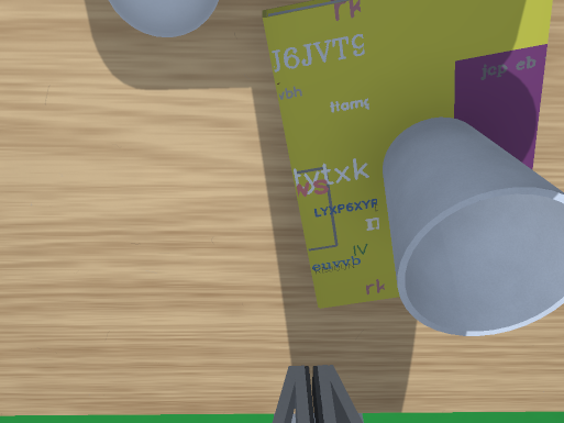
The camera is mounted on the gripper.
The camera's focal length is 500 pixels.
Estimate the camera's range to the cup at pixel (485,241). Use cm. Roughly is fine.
26 centimeters

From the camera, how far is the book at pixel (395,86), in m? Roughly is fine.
0.25 meters

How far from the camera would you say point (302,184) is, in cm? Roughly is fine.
28 centimeters

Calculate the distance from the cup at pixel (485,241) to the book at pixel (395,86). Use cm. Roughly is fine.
9 centimeters

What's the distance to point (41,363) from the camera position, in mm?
382 millimeters

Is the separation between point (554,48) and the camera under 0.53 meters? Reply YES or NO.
YES

